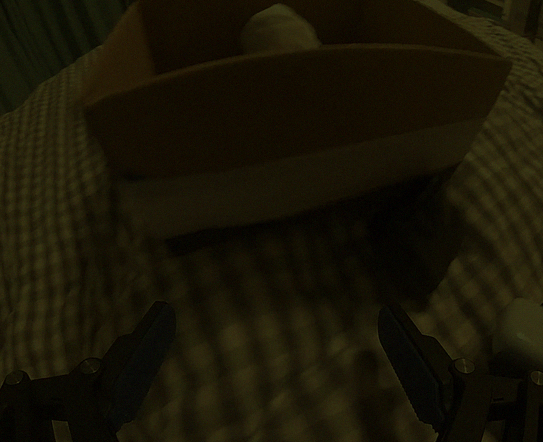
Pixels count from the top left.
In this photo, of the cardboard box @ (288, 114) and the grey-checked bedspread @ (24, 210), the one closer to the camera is the cardboard box.
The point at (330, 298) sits 6.1 inches from the camera.
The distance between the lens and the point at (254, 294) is 5.4 inches.
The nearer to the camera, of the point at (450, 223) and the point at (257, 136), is the point at (257, 136).
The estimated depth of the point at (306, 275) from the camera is 6.3 inches.
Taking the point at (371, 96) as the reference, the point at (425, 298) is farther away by 1.7 inches.
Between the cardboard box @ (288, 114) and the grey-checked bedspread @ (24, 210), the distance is 11.7 inches.
